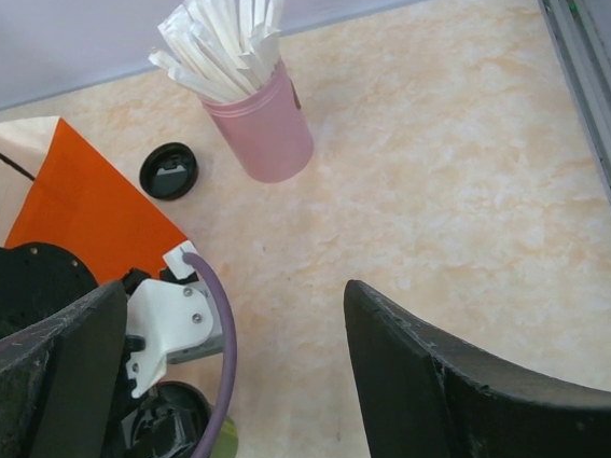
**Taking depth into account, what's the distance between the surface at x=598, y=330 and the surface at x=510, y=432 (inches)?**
18.7

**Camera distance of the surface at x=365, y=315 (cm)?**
12.8

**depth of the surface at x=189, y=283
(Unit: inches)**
11.2

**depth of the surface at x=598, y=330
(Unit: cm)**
46.5

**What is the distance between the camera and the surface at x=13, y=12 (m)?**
0.769

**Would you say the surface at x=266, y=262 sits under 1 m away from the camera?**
Yes.

